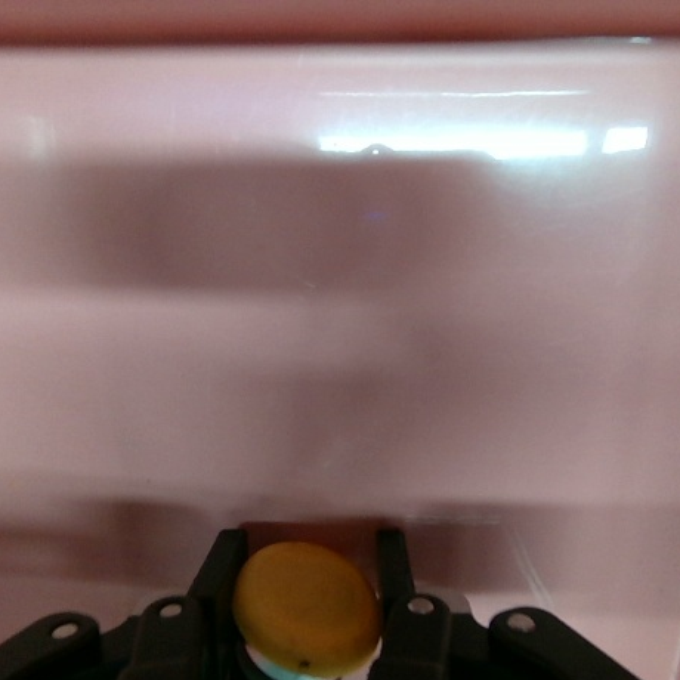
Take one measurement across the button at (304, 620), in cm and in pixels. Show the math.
Actual size ≈ 3.1 cm
Edge pixels: (288, 670), (328, 548)
Size in the image = √((328 - 288)² + (670 - 548)²) = 128 px
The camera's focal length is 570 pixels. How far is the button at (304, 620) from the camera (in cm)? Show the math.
Distance from the camera = focal length × actual size / size in the image = 570 × 3.1 / 128 = 13.8 cm
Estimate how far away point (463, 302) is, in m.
0.135
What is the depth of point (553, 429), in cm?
14.2
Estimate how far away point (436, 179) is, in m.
0.127
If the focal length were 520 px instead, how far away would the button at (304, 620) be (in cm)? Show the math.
Distance from the camera = focal length × actual size / size in the image = 520 × 3.1 / 128 = 12.6 cm
